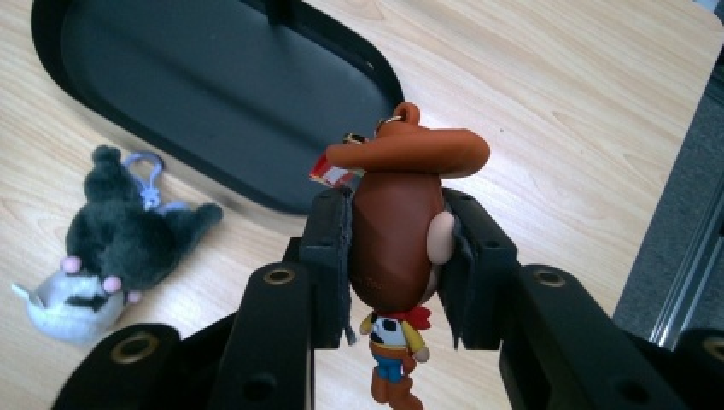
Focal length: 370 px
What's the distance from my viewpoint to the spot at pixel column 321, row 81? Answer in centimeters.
approximately 31 centimeters
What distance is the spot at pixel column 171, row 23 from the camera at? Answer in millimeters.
approximately 306 millimeters
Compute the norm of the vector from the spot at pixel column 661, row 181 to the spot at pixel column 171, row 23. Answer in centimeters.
approximately 45 centimeters
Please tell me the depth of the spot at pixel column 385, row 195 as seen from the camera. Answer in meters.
approximately 0.09 meters
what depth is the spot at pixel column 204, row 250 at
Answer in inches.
approximately 11 inches
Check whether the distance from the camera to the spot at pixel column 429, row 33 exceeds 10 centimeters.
yep
